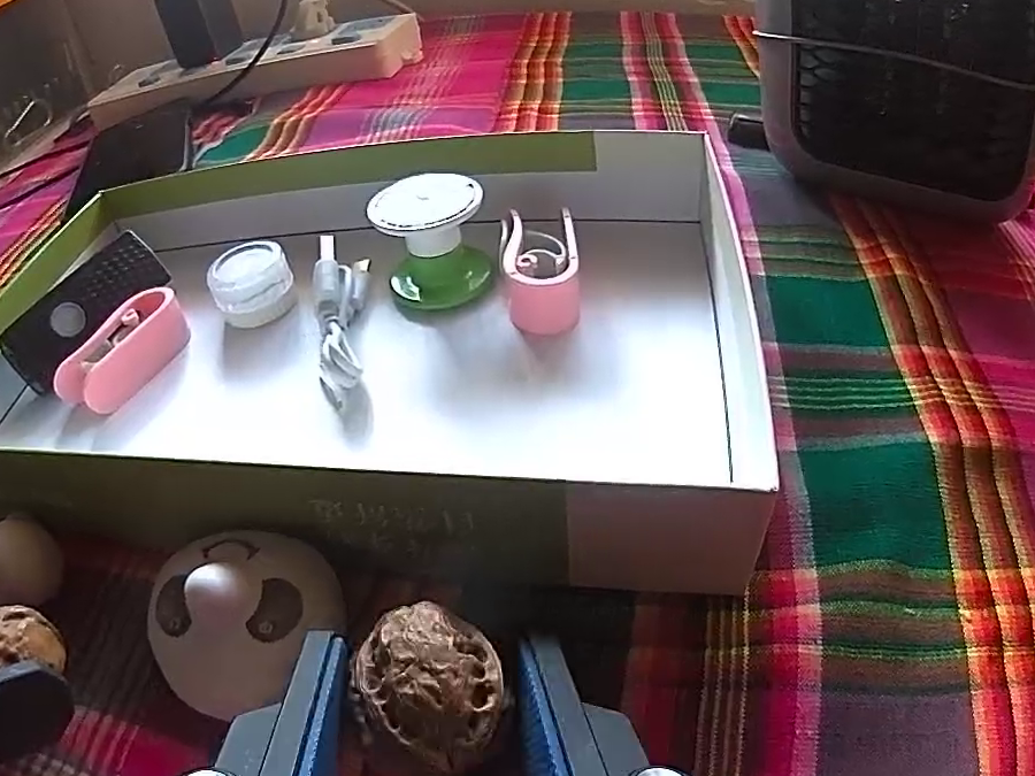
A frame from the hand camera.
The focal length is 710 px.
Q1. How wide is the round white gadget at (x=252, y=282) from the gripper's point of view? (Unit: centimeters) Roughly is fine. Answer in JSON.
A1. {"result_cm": 3}

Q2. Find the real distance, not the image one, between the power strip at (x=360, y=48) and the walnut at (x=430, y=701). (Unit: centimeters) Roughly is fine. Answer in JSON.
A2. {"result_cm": 40}

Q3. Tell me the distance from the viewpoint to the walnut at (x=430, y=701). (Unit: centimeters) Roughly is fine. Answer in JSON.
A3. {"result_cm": 11}

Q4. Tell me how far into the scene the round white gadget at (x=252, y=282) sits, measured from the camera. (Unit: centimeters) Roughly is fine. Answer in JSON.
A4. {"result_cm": 22}

